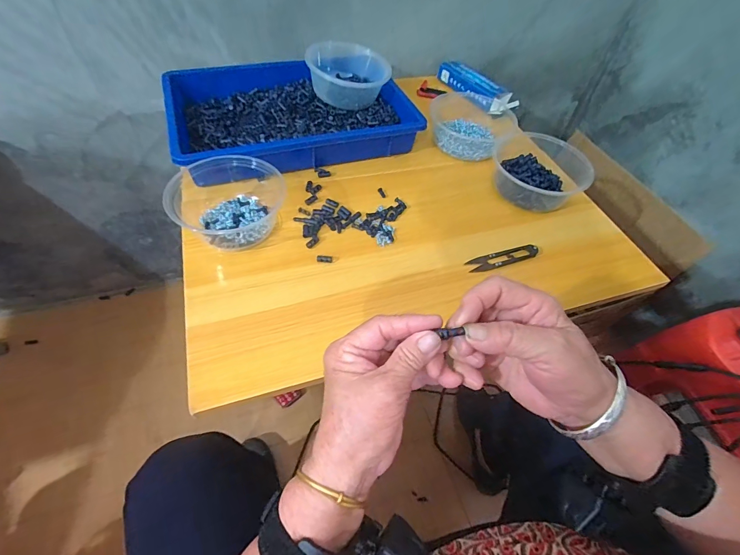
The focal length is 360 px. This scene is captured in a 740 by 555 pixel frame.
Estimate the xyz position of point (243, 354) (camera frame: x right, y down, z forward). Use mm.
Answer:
(-130, 79, 372)

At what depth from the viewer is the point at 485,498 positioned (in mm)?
752

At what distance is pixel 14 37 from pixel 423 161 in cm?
66.9

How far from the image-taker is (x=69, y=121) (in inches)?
26.44

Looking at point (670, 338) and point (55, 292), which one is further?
point (55, 292)

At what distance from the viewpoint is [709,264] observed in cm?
78.1

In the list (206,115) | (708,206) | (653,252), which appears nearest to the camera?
(206,115)

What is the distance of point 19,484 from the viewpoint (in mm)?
721

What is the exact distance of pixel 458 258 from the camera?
48.4cm

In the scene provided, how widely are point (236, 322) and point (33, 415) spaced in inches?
31.01

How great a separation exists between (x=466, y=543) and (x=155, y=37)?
817 mm

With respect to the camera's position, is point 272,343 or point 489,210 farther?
point 489,210

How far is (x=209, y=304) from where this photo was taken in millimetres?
399

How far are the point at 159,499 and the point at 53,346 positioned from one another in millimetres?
778

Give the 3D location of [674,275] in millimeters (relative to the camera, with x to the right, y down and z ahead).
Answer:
(743, -6, 884)

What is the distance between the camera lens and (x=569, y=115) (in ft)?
3.297

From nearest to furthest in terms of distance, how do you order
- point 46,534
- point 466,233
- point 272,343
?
point 272,343
point 466,233
point 46,534

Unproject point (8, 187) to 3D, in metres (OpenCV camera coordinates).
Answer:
(-0.736, -0.182, 0.737)

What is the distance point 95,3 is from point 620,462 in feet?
2.819

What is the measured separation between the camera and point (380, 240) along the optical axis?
1.577 ft

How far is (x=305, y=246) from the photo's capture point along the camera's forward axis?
46.4cm

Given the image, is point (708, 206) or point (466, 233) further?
point (708, 206)

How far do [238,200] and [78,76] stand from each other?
41.9cm
